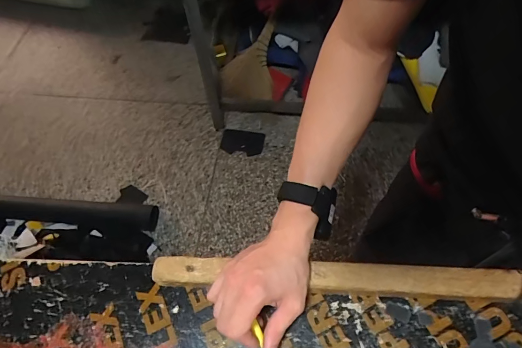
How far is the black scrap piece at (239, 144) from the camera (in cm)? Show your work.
Endpoints: (220, 140), (263, 145)
Real span ≈ 21.6 cm
Span in pixels = √((263 − 220)² + (145 − 140)²) = 43 px
Focal length ≈ 350 px
Depth = focal length × real span / span in pixels = 350 × 21.6 / 43 = 175.8 cm
